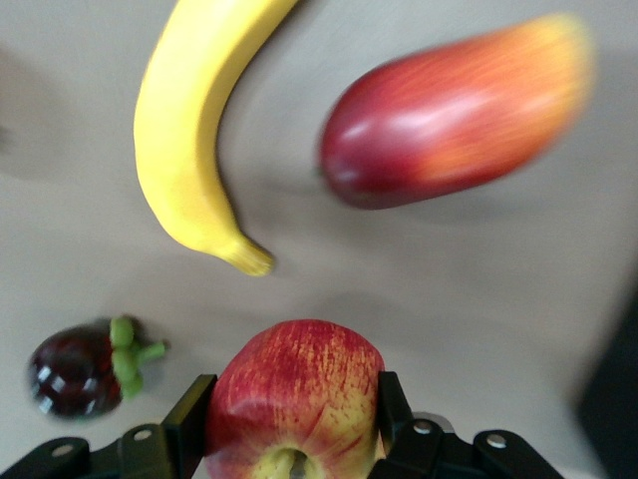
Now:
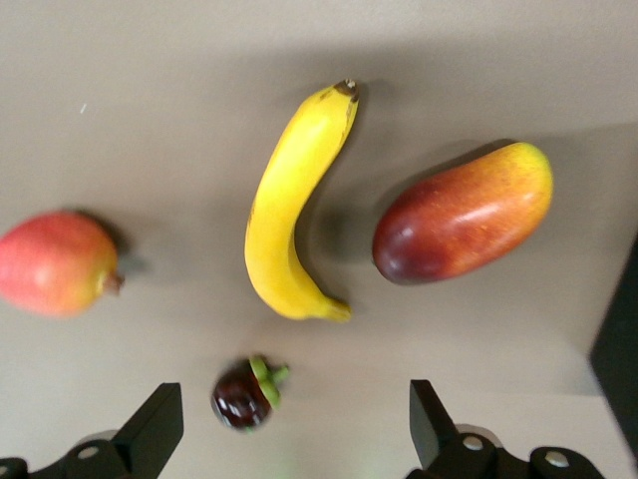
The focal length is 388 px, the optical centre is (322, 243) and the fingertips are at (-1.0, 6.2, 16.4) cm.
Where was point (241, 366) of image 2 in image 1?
[96, 325]
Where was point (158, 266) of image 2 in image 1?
[19, 147]
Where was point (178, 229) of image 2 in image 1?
[61, 89]
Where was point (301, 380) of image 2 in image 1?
[181, 372]
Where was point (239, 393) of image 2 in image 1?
[76, 361]
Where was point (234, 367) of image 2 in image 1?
[85, 325]
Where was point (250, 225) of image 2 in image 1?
[146, 77]
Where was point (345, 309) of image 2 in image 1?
[264, 260]
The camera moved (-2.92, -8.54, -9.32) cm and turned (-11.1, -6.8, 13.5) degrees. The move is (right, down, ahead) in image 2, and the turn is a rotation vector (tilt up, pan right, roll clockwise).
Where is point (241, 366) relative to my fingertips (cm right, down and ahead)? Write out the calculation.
In image 1: (96, 325)
Lens distortion: small
Corrected for the turn = (96, 325) rotated by (11.1, 6.8, -13.5) degrees = (174, 288)
Shift in y = 288 - 366 = -78 px
Pixels from centre = 288 - 243 = 45 px
Depth = (focal length * move down - pixels from centre * move ahead) / shift = (388 * (-8.54) - 45 * (-9.32)) / (-78) = (-3313.52 - (-419.4)) / (-78) = -2894.12 / (-78) = 37.1 cm
Right of the camera = (x - centre x) * depth / focal length = (241 - 322) * 37.1 / 388 = -7.7 cm
Down from the camera = (y - centre y) * depth / focal length = (366 - 243) * 37.1 / 388 = 11.8 cm
Offset = (right, down, depth) - fingertips = (-7.7, 11.8, 37.1) - (-1.0, 6.2, 16.4) = (-6.7, 5.6, 20.7) cm
Would the fingertips close on that exact spot? no
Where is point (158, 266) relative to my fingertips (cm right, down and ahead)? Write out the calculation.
In image 1: (19, 147)
Lens distortion: small
Corrected for the turn = (19, 147) rotated by (11.1, 6.8, -13.5) degrees = (53, 143)
Shift in y = 143 - 266 = -123 px
Pixels from centre = 143 - 243 = -100 px
Depth = (focal length * move down - pixels from centre * move ahead) / shift = (388 * (-8.54) - (-100) * (-9.32)) / (-123) = (-3313.52 - 932) / (-123) = -4245.52 / (-123) = 34.5 cm
Right of the camera = (x - centre x) * depth / focal length = (158 - 322) * 34.5 / 388 = -14.6 cm
Down from the camera = (y - centre y) * depth / focal length = (266 - 243) * 34.5 / 388 = 2.0 cm
Offset = (right, down, depth) - fingertips = (-14.6, 2.0, 34.5) - (-1.0, 6.2, 16.4) = (-13.6, -4.2, 18.1) cm
Would the fingertips close on that exact spot? no
